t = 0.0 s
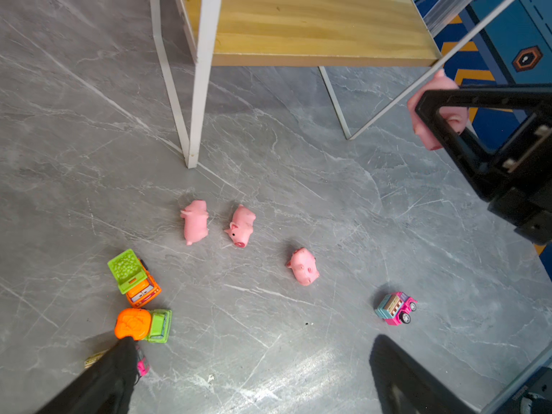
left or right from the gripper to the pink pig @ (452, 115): right
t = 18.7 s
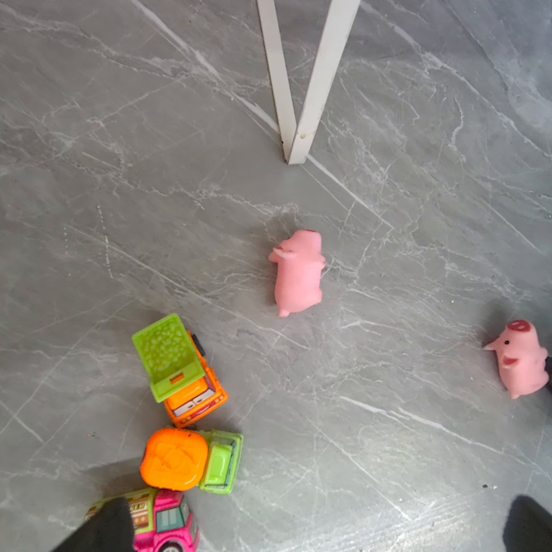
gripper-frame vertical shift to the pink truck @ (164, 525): down: 0.086 meters
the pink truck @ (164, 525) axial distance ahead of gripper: 0.060 meters
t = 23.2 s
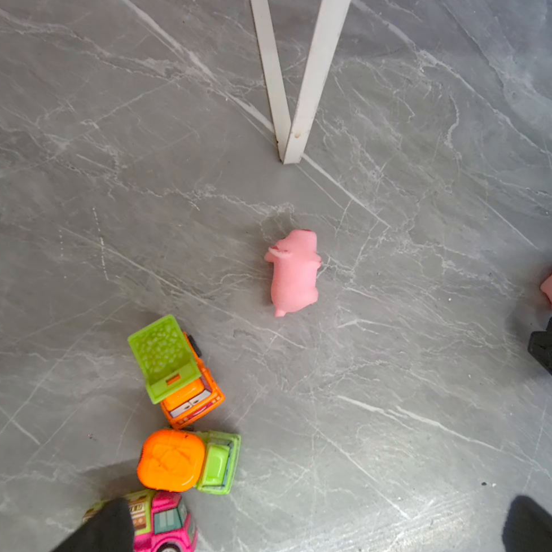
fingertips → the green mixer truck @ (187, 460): 0.111 meters
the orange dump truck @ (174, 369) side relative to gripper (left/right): left
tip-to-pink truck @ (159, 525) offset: left: 0.077 meters, down: 0.086 meters, forward: 0.060 meters
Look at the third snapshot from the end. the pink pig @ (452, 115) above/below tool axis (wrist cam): up: 0.067 meters
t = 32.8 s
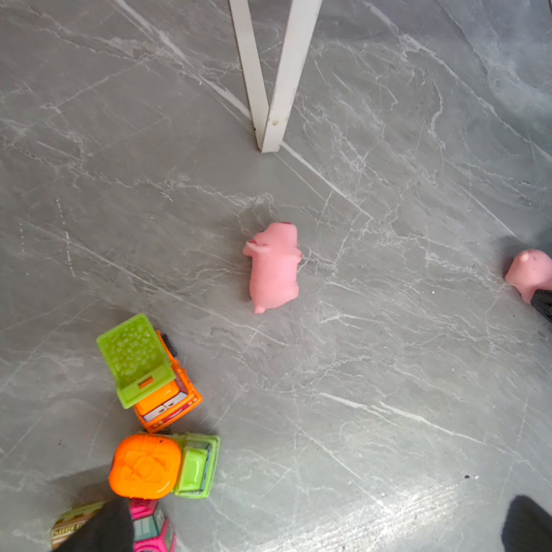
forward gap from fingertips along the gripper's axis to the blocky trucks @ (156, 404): 0.080 meters
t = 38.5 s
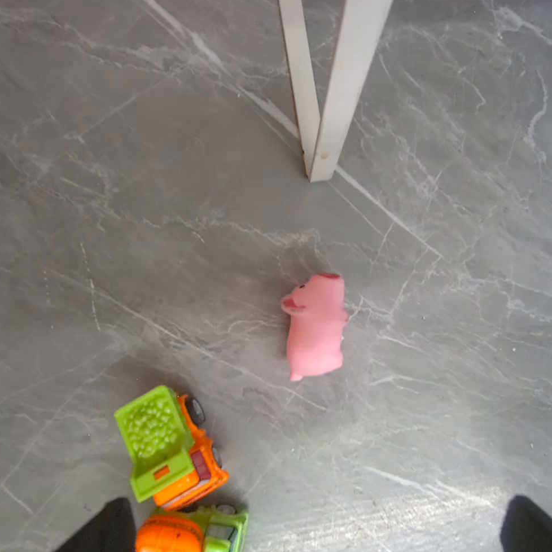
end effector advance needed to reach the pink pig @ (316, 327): 0.086 meters
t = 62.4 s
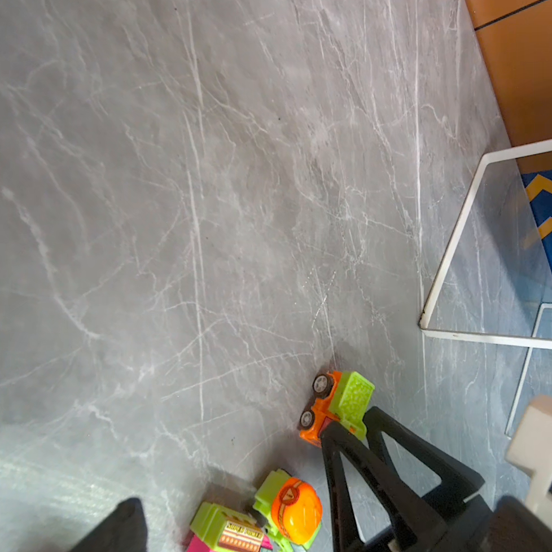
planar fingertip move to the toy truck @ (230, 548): left: 0.044 meters, down: 0.098 meters
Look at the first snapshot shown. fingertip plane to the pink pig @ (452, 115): 0.121 meters
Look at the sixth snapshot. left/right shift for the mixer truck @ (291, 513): left: 0.014 meters
